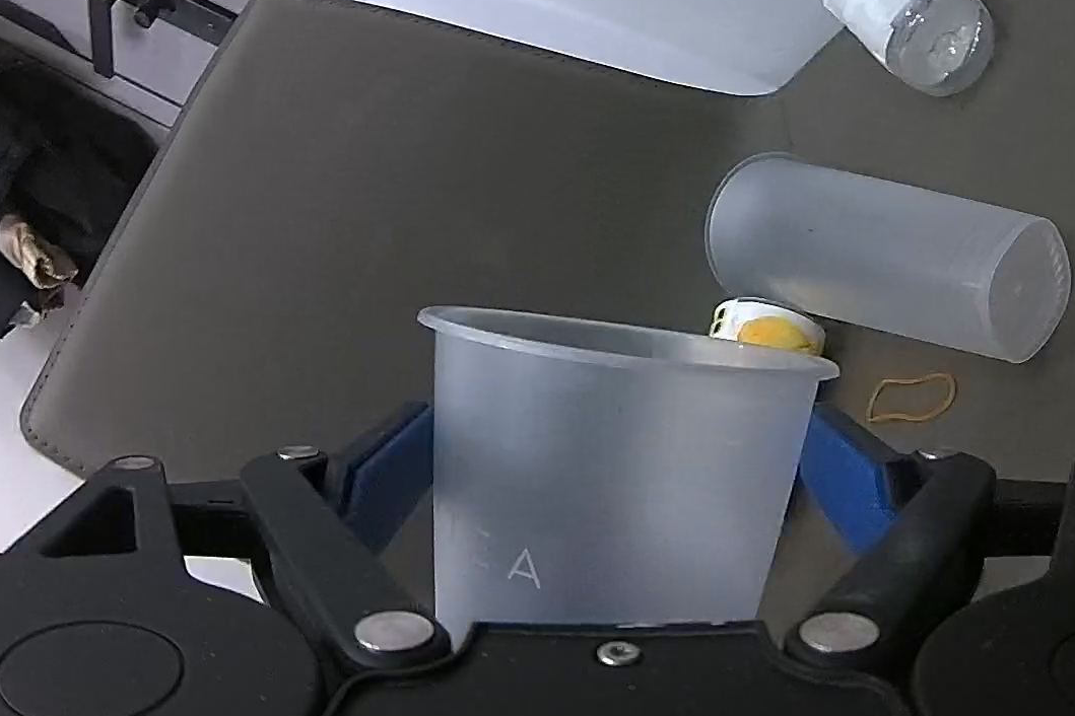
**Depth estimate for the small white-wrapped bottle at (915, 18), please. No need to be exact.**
34 cm

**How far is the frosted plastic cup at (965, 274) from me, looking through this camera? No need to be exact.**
28 cm

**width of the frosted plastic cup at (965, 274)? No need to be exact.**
7 cm

